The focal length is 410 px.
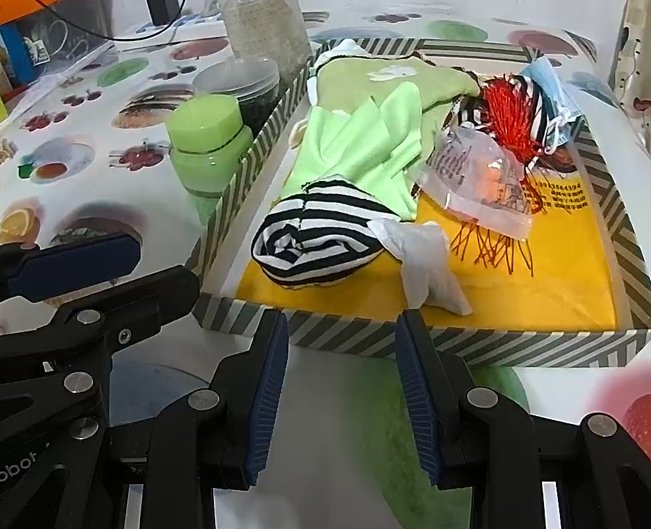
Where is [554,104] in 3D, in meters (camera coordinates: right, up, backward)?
(0.164, 0.111, -0.241)

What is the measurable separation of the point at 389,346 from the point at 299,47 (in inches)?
10.92

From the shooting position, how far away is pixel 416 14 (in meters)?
0.520

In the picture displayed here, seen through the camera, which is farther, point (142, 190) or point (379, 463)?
point (142, 190)

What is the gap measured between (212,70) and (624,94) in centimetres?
67.4

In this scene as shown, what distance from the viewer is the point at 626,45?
46.7 centimetres

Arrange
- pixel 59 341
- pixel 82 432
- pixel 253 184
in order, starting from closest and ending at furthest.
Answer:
pixel 82 432 → pixel 59 341 → pixel 253 184

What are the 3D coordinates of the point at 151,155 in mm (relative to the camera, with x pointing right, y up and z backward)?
(-154, 93, -326)

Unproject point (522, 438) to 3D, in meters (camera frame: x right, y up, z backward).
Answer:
(0.037, -0.034, -0.066)

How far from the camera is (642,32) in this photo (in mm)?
432

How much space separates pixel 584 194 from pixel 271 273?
207 mm

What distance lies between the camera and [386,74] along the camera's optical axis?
275mm

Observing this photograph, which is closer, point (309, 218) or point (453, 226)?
point (309, 218)

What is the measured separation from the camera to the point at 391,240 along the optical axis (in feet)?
0.650

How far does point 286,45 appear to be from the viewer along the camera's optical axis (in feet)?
1.025

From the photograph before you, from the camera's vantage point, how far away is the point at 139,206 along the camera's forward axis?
0.282 m

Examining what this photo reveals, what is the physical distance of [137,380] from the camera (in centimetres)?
19.0

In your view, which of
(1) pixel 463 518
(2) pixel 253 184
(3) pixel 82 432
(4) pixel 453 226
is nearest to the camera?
(3) pixel 82 432

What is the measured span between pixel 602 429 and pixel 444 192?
0.174m

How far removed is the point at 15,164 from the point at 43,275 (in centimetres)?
35.8

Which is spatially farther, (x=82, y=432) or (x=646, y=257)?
(x=646, y=257)

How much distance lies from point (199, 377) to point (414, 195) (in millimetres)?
156

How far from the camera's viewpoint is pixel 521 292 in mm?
195
